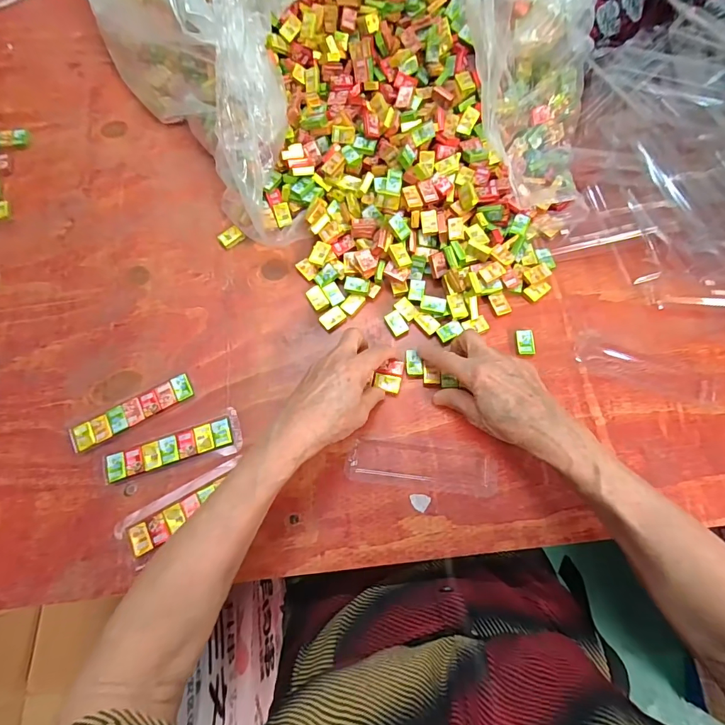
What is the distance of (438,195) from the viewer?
0.442 meters

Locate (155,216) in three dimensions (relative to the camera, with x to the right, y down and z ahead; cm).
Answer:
(-25.0, -17.5, 48.9)

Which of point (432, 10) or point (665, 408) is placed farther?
point (432, 10)

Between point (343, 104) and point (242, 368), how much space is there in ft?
1.078

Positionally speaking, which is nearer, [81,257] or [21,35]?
[81,257]

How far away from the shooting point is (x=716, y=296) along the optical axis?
0.424 m

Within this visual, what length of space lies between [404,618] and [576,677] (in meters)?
0.133

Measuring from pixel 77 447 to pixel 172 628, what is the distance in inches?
8.72

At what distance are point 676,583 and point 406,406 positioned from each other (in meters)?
0.237

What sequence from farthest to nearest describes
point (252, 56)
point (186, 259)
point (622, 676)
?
point (186, 259)
point (252, 56)
point (622, 676)

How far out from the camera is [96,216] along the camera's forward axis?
0.495 meters

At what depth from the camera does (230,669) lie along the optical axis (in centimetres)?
54.1

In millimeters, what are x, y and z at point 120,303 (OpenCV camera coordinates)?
(-268, -65, 450)

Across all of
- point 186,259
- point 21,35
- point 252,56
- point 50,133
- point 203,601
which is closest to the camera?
point 203,601

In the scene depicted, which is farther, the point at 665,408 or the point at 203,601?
the point at 665,408

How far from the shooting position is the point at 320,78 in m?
0.500

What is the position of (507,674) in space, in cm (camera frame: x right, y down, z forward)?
(9.9, 21.2, 27.6)

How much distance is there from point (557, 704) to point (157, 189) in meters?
0.624

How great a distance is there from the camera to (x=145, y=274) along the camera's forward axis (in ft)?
1.523

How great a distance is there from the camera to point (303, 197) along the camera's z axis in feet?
1.519

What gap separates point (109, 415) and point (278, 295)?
0.208 metres

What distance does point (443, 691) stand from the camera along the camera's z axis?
0.862 ft

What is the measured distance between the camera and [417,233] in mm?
439
